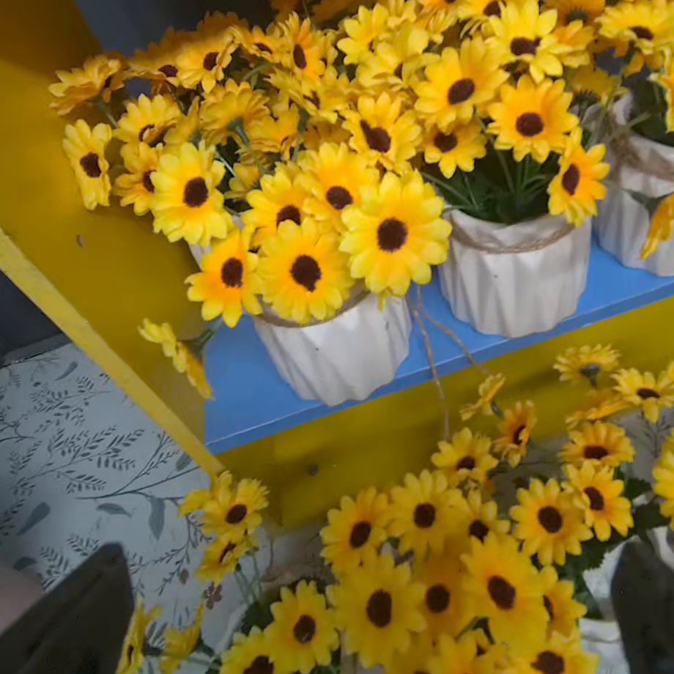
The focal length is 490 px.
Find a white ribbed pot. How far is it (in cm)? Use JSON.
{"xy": [655, 167], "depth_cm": 25.7}
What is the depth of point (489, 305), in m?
0.276
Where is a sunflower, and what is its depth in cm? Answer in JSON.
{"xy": [376, 597], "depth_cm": 19.6}
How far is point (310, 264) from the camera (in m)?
0.193
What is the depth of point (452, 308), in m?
0.307
